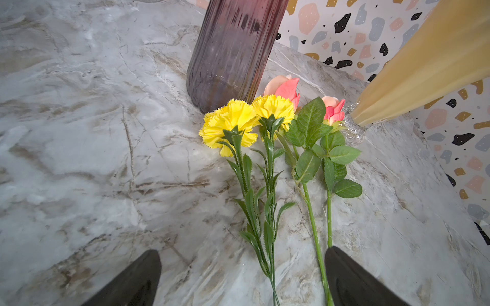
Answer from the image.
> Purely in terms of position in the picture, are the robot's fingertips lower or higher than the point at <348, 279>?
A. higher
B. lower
A. higher
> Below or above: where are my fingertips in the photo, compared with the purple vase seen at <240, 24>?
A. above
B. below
B. below
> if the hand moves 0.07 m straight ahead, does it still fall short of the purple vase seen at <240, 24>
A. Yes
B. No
A. Yes
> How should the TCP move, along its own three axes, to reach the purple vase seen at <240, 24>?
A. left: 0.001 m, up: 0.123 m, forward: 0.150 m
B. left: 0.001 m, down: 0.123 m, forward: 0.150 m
A. left: 0.001 m, up: 0.123 m, forward: 0.150 m
